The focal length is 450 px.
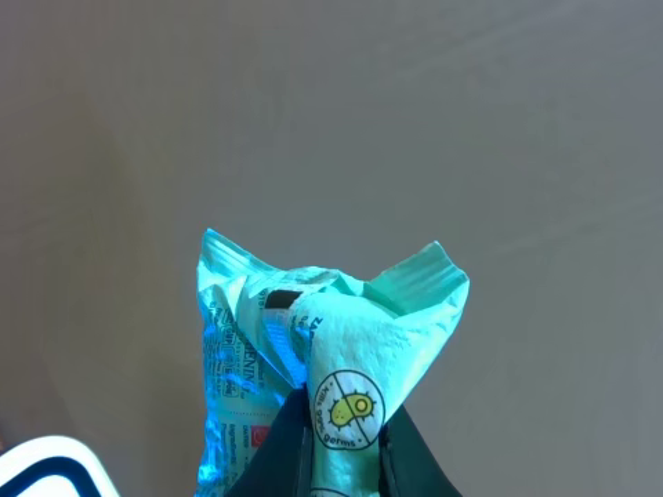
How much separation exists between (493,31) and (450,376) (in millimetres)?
150

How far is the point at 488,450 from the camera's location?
0.209m

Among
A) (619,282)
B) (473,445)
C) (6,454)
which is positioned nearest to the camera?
(6,454)

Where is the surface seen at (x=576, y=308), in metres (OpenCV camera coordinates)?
(0.108, 0.026, 0.192)

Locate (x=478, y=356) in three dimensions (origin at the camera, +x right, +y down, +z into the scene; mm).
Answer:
(67, 49, 202)

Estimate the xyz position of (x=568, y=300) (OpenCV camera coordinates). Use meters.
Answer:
(0.104, 0.023, 0.192)

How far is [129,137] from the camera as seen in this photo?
0.206m

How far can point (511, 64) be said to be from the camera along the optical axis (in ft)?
0.589

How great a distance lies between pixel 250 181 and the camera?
0.664ft

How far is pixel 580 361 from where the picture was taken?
19.6 centimetres

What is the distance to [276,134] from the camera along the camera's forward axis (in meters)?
0.197

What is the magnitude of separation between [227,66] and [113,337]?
0.462 feet

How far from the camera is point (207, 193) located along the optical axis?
8.11 inches

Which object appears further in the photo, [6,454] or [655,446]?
[655,446]

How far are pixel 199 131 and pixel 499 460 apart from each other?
0.206 metres

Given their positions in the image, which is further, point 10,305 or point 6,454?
point 10,305

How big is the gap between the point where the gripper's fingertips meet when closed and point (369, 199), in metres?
0.117

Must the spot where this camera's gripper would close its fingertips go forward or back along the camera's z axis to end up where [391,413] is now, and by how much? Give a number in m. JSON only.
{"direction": "back", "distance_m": 0.023}

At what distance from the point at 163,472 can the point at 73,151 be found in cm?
16.7

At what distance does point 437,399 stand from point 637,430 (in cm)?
9.1

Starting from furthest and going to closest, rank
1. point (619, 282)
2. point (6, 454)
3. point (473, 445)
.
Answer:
point (473, 445), point (619, 282), point (6, 454)

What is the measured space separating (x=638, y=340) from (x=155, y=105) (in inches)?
9.38

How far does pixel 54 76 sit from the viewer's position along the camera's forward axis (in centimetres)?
20.6

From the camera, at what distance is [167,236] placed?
0.696 feet

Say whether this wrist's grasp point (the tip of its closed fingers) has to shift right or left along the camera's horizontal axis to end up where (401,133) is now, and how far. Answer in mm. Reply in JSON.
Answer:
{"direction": "right", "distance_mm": 27}

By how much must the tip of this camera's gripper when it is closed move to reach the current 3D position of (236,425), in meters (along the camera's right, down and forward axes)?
(-0.023, 0.003, 0.002)
